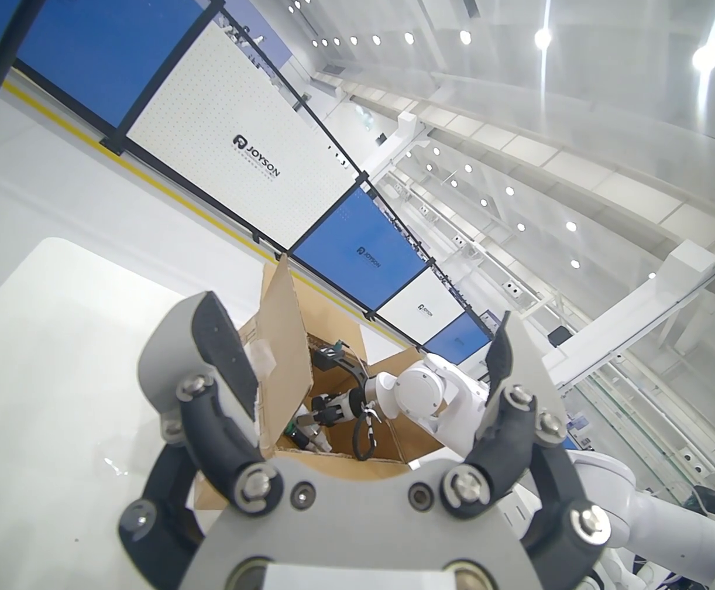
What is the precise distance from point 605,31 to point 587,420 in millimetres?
8053

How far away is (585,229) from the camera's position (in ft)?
18.875

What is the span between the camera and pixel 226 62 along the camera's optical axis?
1.771 m

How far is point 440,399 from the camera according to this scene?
0.410 meters

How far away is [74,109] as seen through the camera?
167.9 cm

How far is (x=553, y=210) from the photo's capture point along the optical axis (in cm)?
611.2

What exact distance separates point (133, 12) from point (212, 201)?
1.215m

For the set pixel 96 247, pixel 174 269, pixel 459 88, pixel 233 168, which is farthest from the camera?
pixel 459 88

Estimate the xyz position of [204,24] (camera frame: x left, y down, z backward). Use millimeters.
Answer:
(943, -1655, -1614)

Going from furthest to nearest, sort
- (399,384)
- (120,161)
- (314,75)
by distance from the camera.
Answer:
(314,75) > (120,161) > (399,384)

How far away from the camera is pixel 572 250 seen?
21.534 ft

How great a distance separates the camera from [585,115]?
4.776 metres

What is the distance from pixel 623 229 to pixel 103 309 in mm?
7507

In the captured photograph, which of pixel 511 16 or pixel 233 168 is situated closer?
pixel 233 168

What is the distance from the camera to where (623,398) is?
657.4 centimetres

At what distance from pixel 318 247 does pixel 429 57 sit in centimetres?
650.0

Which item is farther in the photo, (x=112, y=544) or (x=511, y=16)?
(x=511, y=16)

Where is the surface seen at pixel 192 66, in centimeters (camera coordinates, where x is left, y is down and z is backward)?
(107.2, -147.6, -173.3)

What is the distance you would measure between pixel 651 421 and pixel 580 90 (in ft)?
24.935

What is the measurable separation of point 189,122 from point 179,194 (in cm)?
52.6

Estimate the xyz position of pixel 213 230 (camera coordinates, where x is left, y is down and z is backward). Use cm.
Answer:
(113.6, -50.9, -220.3)

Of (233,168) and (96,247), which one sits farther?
(233,168)

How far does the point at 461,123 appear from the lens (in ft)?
22.544
